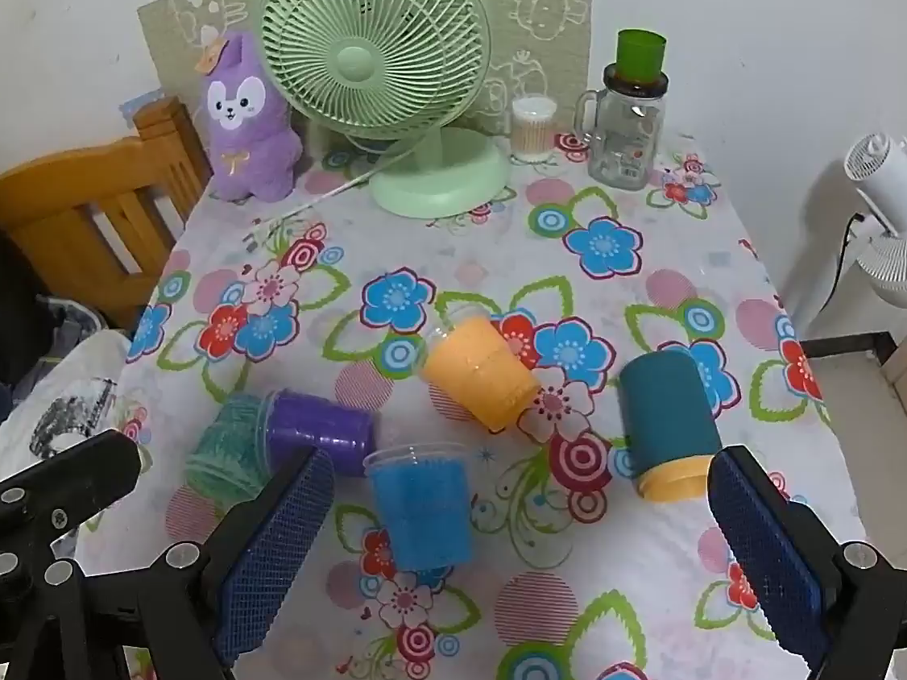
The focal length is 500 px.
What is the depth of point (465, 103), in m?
0.425
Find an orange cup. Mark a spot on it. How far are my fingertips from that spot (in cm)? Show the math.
Where the fingertips would meet: pixel (524, 450), depth ≈ 12.9 cm
Orange cup: pixel (467, 361), depth ≈ 35.9 cm
Forward = object depth - fingertip depth = 35.9 - 12.9 = 23.0 cm
Right of the fingertips ≈ -4.0 cm
Down from the fingertips ≈ -0.2 cm
Straight-line distance = √(forward² + right² + down²) = √(23.0² + (-4.0)² + (-0.2)²) = 23.3 cm
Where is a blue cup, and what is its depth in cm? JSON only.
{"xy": [418, 485], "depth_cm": 30.4}
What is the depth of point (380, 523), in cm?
33.9
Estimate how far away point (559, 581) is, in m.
0.313
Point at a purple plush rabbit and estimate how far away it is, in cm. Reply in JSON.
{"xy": [252, 147], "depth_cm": 51.8}
